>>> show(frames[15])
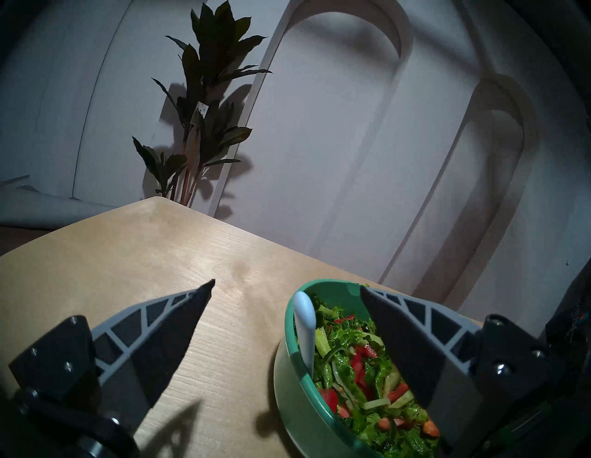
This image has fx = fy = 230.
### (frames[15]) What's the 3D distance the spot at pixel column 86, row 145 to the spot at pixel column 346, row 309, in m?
2.25 m

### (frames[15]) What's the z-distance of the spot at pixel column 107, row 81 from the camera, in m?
1.39 m

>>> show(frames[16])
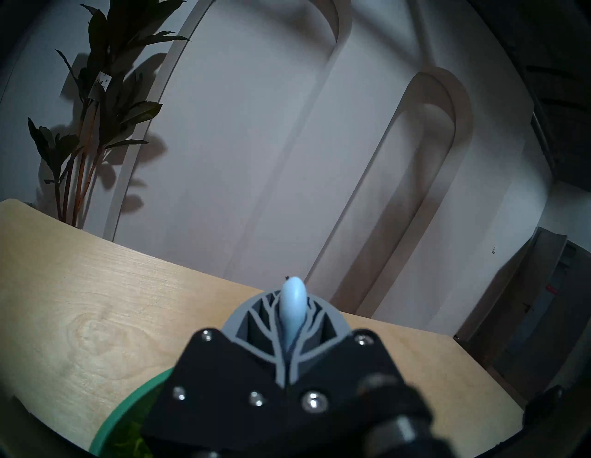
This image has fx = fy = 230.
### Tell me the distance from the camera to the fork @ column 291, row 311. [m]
0.10 m

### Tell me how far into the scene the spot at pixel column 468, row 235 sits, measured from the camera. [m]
1.96 m

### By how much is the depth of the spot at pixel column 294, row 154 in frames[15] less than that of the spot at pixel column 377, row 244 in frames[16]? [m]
0.39 m

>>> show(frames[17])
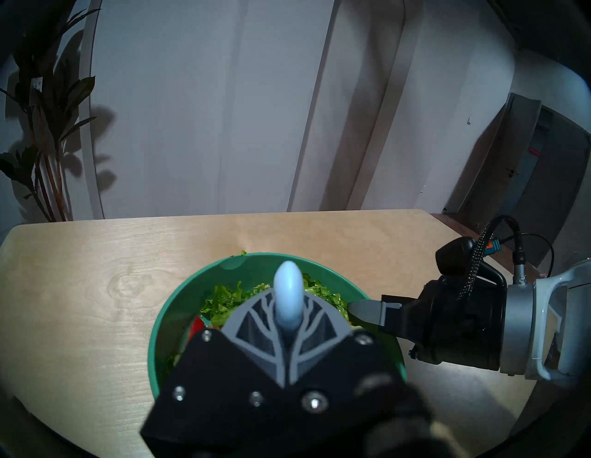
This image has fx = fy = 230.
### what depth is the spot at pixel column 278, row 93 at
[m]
1.29 m

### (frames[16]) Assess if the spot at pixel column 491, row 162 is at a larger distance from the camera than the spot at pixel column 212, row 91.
Yes

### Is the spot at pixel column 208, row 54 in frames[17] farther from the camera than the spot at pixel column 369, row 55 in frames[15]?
No

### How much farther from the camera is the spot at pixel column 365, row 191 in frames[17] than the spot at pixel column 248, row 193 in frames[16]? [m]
0.61 m

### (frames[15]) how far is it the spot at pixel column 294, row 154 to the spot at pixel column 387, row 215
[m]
0.76 m

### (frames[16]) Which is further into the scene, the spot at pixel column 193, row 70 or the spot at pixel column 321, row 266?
The spot at pixel column 321, row 266

